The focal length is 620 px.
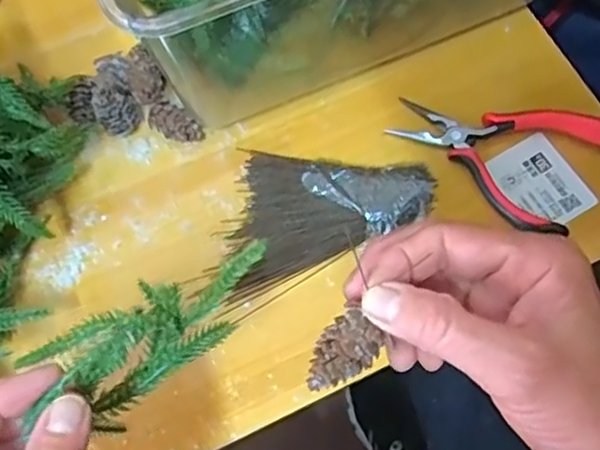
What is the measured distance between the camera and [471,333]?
0.689 feet

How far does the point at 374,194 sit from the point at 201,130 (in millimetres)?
120

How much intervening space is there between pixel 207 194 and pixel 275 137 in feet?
0.195

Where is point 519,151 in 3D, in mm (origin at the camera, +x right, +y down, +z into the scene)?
(143, -48, 405)

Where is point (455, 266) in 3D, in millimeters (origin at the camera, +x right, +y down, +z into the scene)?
(60, 16, 240)

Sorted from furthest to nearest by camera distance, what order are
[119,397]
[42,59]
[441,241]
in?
[42,59], [119,397], [441,241]

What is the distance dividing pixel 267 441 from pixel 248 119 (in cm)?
53.5

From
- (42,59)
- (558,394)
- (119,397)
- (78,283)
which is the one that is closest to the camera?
(558,394)

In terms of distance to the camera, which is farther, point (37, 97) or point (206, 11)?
point (37, 97)

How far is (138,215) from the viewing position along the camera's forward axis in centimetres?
39.5

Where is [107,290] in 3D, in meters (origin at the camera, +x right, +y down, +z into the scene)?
(-0.116, 0.040, 0.378)

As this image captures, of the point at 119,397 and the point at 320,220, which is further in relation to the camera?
the point at 320,220

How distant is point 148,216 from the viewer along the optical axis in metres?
0.394

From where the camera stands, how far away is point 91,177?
0.406 metres

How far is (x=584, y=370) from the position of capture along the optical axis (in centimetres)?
20.7

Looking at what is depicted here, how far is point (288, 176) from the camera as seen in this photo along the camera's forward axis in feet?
1.290

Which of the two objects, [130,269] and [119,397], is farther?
[130,269]

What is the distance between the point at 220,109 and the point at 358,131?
3.64 inches

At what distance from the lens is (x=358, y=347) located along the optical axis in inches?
9.08

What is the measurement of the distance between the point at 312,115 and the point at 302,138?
0.017 meters

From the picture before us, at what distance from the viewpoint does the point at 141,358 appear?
279mm

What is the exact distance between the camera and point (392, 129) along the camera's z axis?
1.334 ft

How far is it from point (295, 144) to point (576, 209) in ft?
0.601
